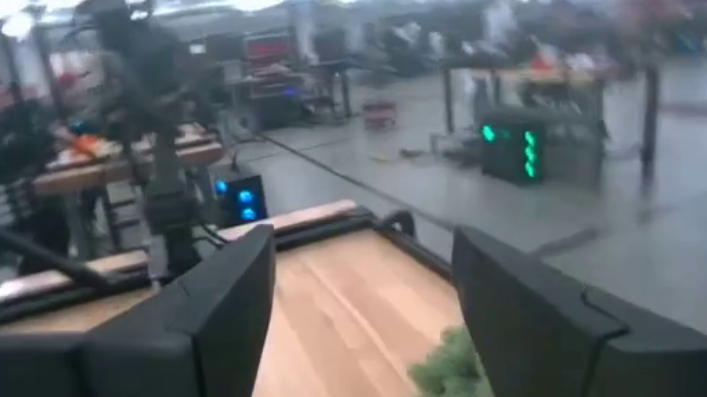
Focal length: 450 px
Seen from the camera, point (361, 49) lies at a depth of 377cm.
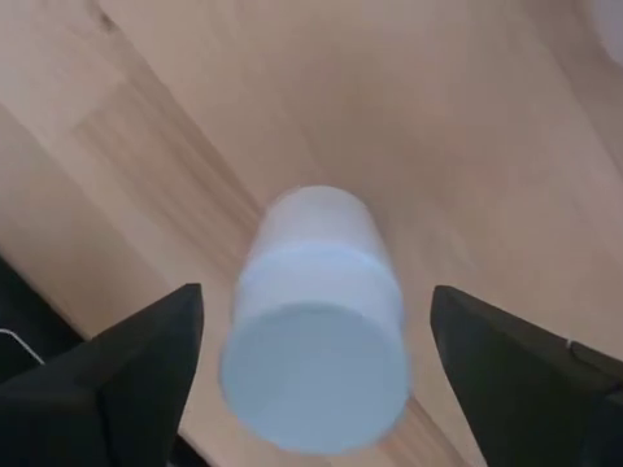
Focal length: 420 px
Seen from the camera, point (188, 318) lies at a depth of 9cm.
